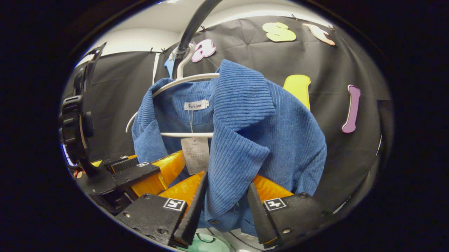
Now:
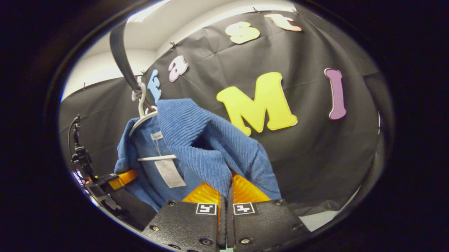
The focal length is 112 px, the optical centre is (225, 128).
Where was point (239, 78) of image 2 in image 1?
[268, 72]
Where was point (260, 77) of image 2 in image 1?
[290, 77]
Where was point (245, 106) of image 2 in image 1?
hidden
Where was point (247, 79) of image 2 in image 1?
[276, 76]
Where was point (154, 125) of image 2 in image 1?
[192, 93]
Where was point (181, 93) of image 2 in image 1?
hidden
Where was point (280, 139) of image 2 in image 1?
hidden
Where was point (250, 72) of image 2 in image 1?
[281, 70]
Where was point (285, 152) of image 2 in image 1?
hidden
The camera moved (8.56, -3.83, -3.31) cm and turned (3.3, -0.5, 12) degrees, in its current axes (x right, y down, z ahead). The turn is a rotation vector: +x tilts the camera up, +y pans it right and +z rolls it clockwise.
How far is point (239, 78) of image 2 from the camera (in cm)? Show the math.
Same point in image 1: (268, 72)
Lens distortion: too large to triangulate
Depth by eye ≈ 53.3 cm
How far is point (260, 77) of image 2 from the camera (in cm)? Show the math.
Same point in image 1: (290, 77)
Lens distortion: too large to triangulate
Depth by eye ≈ 47.8 cm
